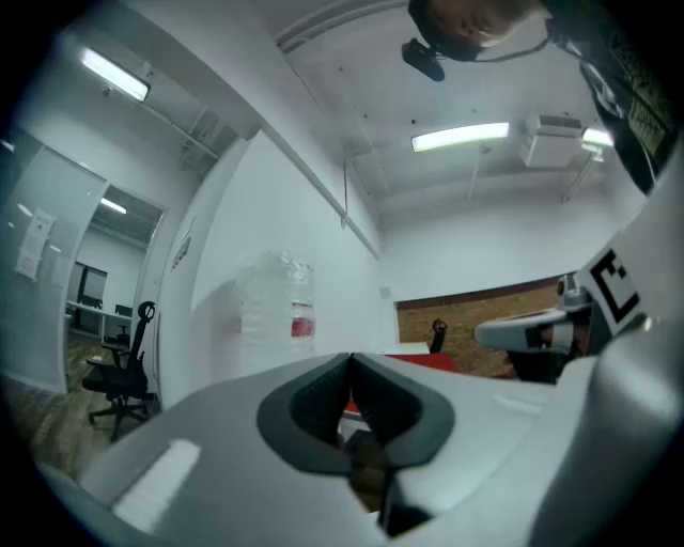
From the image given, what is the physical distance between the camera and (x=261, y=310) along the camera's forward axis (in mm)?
390

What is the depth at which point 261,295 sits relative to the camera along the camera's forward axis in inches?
15.72

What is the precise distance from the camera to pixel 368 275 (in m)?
1.861

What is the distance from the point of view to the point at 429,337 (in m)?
2.038

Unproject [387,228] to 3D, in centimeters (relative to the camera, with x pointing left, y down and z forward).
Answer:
(-71.2, -72.2, 250.8)

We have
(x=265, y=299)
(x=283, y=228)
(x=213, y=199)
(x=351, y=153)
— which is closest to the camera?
(x=265, y=299)

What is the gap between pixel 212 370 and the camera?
378mm

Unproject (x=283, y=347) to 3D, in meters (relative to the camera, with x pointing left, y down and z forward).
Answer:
(0.156, 0.197, 0.385)

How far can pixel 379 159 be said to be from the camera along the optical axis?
1.647 metres

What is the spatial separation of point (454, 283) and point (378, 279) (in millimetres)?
1052

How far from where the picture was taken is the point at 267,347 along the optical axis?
36.8 cm

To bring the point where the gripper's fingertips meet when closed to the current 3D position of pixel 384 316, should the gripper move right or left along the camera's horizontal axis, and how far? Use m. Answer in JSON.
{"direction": "right", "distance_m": 0.571}

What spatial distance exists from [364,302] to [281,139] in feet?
4.962

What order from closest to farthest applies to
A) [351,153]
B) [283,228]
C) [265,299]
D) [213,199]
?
[265,299] < [213,199] < [283,228] < [351,153]

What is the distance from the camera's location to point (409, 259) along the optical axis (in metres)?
2.250

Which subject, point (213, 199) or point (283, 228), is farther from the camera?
point (283, 228)

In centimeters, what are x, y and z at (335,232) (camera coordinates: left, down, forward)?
(6.7, -32.4, 127.0)

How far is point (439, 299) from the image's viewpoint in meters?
2.096

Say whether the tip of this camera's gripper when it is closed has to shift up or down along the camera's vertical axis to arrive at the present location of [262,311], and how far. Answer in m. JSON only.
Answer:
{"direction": "down", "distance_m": 0.049}

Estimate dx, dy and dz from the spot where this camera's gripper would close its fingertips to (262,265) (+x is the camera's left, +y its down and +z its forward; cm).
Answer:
(23.2, -7.3, 30.9)

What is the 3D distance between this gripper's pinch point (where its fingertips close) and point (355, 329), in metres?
1.324

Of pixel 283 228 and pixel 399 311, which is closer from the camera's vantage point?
pixel 283 228

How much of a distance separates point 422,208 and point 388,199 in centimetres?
59.2

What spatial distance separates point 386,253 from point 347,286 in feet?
4.314

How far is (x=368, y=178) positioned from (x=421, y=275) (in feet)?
4.934

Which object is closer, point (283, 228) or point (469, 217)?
point (283, 228)

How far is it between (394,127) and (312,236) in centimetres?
146.5
